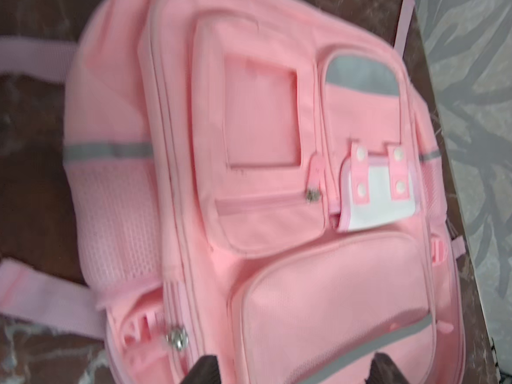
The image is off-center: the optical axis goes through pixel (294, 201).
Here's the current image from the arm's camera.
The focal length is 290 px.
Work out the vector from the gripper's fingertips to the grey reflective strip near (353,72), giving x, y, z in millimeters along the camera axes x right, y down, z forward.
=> 57, -170, 191
